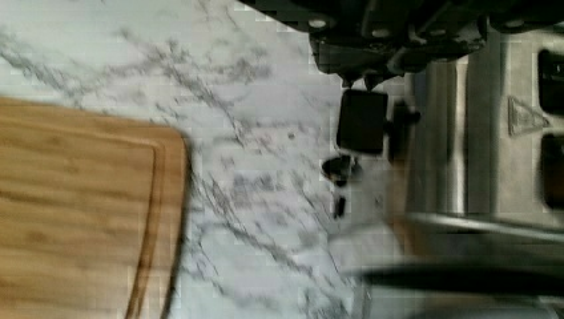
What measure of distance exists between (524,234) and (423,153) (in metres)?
0.06

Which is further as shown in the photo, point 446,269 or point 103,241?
point 103,241

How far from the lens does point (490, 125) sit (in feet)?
0.66

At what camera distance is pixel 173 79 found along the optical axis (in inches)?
15.40

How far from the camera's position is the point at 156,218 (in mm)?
333

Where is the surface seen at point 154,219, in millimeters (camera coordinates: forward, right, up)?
(333, -108, -52)

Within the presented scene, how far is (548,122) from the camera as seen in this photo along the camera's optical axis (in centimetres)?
19.8

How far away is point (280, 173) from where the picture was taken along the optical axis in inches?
14.79

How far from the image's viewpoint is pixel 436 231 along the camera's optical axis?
0.20m

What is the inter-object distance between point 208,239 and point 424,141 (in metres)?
0.21

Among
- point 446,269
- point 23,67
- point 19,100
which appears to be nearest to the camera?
point 446,269

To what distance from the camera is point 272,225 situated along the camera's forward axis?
0.36m

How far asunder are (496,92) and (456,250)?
0.263ft

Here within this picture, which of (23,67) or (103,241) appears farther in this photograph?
(23,67)

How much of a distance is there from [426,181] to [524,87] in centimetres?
6.7

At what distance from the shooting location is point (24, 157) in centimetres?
33.4

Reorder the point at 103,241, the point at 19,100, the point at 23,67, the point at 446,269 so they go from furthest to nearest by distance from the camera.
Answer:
the point at 23,67, the point at 19,100, the point at 103,241, the point at 446,269

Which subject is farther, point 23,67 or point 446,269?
point 23,67

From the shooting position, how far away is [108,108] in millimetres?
375

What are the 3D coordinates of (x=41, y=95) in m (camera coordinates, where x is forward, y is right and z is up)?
(0.371, -0.222, 0.055)

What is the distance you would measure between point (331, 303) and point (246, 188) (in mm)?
123

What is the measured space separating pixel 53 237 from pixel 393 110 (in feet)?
0.89

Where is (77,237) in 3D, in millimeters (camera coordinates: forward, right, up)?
(321, -164, -64)
